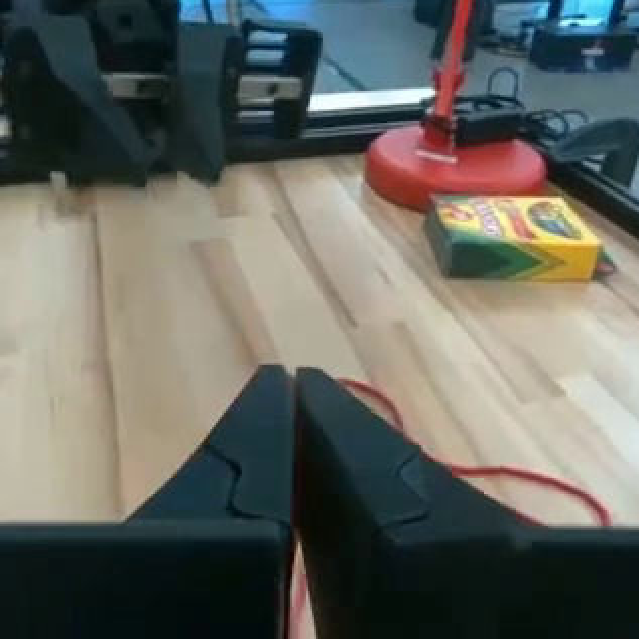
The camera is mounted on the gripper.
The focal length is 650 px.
[request] So how long's the yellow-green crayon box? Use centimetres.
[reply] Roughly 10.7 centimeters
[request] Can you tell how far the yellow-green crayon box is from the camera? Use centimetres.
[reply] Roughly 42.3 centimeters
